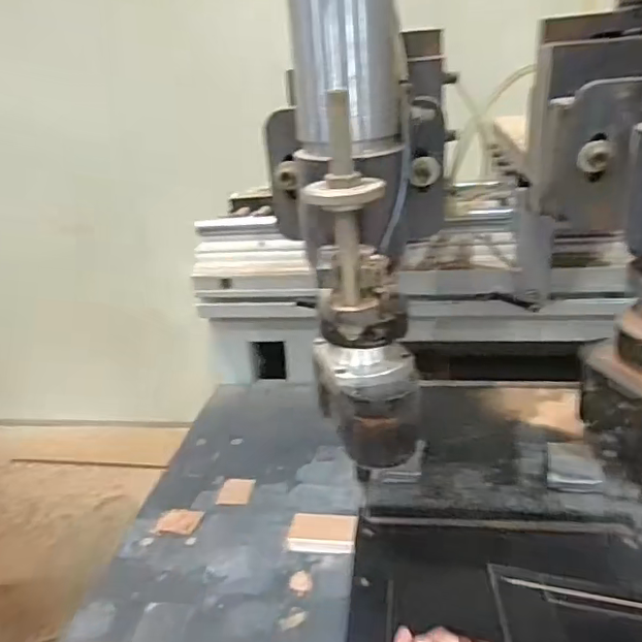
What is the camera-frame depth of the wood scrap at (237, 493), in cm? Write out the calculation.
Opposite edges: (216, 503), (255, 480)
Real span across the view ≈ 5.6 cm
Apparent span = √((255 - 216)² + (503 - 480)²) = 45 px
Focal length ≈ 580 px
Depth = focal length × real span / apparent span = 580 × 5.6 / 45 = 72.2 cm
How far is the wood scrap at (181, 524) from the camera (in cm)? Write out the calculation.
Opposite edges: (158, 519), (200, 523)
Real span across the view ≈ 4.9 cm
Apparent span = √((200 - 158)² + (523 - 519)²) = 42 px
Depth = focal length × real span / apparent span = 580 × 4.9 / 42 = 67.7 cm
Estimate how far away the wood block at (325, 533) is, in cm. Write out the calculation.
Opposite edges: (287, 532), (354, 535)
Real span across the view ≈ 7.2 cm
Apparent span = √((354 - 287)² + (535 - 532)²) = 67 px
Depth = focal length × real span / apparent span = 580 × 7.2 / 67 = 62.3 cm
